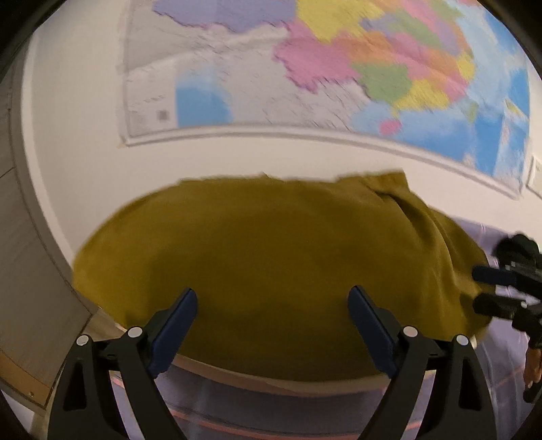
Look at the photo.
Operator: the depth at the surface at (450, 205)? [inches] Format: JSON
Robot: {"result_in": 12.5}
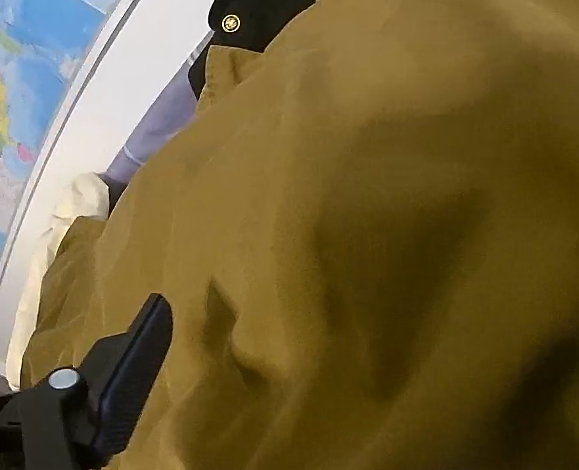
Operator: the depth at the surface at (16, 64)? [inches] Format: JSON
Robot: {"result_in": 15.9}
